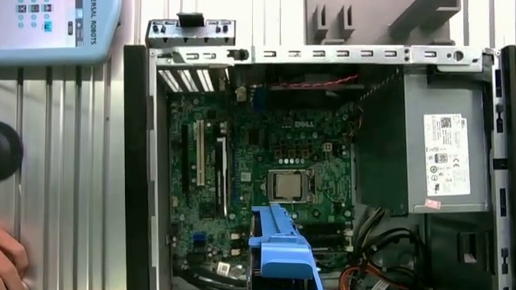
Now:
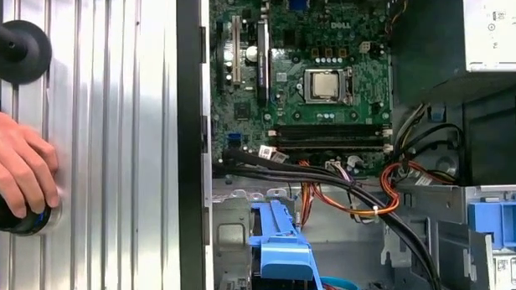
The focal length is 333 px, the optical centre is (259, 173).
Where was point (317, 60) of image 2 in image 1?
[280, 161]
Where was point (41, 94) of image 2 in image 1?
[13, 191]
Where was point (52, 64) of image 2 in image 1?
[24, 161]
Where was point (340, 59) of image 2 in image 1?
[303, 160]
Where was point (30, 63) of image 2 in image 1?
[3, 161]
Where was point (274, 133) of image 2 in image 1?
[237, 236]
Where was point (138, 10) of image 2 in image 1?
[107, 106]
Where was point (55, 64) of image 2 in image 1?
[27, 161]
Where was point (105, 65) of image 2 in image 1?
[75, 162]
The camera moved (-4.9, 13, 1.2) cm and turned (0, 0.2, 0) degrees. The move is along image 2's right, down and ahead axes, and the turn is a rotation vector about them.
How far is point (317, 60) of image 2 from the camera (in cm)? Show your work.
In image 1: (280, 161)
Lens distortion: small
Without the rotation = (280, 161) rotated by (0, -0.2, 0) degrees = (279, 161)
Shift in y = 161 − 60 = 101 px
Pixels from centre = 161 − 173 = -12 px
Depth = (focal length × move down − pixels from centre × move ahead) / shift = (333 × 13 − (-12) × 1.2) / 101 = (4329 − (-14.4)) / 101 = 4343.4 / 101 = 43.0 cm
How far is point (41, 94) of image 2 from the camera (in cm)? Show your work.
In image 1: (13, 191)
Lens distortion: small
Without the rotation = (13, 191) rotated by (0, -0.2, 0) degrees = (11, 191)
Shift in y = 191 − 94 = 97 px
Pixels from centre = 191 − 173 = 18 px
Depth = (focal length × move down − pixels from centre × move ahead) / shift = (333 × 13 − 18 × 1.2) / 97 = (4329 − 21.6) / 97 = 4307.4 / 97 = 44.4 cm
